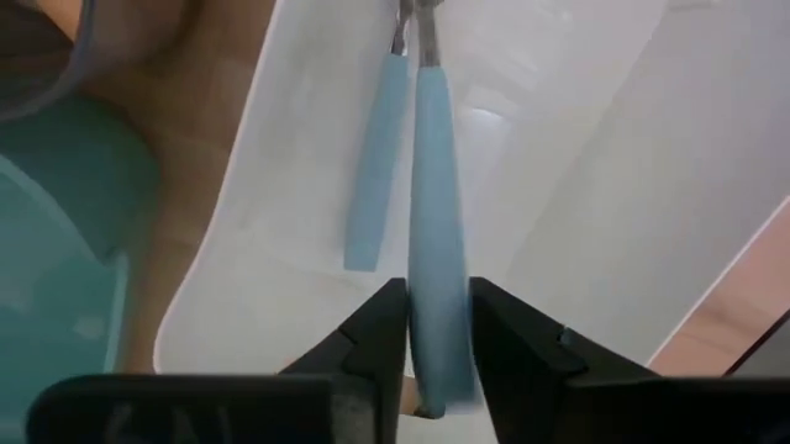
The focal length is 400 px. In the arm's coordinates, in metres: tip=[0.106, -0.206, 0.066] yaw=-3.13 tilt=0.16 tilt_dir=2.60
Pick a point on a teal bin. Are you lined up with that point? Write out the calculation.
Teal bin: pixel (78, 167)
Going straight down, the gripper lands at: (398, 197)
Error right in the picture ≈ -0.091 m
Error up in the picture ≈ 0.033 m
Picture right, in the arm's axes = (cos(yaw), sin(yaw)) = (cos(-3.13), sin(-3.13)) = (-1.000, -0.012)
Picture up, in the arm's axes = (-sin(yaw), cos(yaw)) = (0.012, -1.000)
Move = error right * picture right + error up * picture up = -0.091 * (-1.000, -0.012) + 0.033 * (0.012, -1.000) = (0.091, -0.032) m
New position = tip + move = (0.106, -0.206) + (0.091, -0.032) = (0.197, -0.238) m
Distance to move = sqrt(0.091^2 + (-0.032)^2) = 0.096 m
Lined up (within 0.02 m)? 0.096 >= 0.02, so no
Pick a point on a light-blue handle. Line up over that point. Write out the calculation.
Light-blue handle: pixel (365, 222)
Going straight down, the gripper lands at: (398, 197)
Error right in the picture ≈ -0.015 m
Error up in the picture ≈ -0.011 m
Picture right, in the arm's axes = (cos(yaw), sin(yaw)) = (cos(-3.13), sin(-3.13)) = (-1.000, -0.012)
Picture up, in the arm's axes = (-sin(yaw), cos(yaw)) = (0.012, -1.000)
Move = error right * picture right + error up * picture up = -0.015 * (-1.000, -0.012) + (-0.011) * (0.012, -1.000) = (0.015, 0.011) m
New position = tip + move = (0.106, -0.206) + (0.015, 0.011) = (0.121, -0.195) m
Distance to move = sqrt(0.015^2 + 0.011^2) = 0.019 m
Already lined up (within 0.02 m)? 0.019 < 0.02, so yes
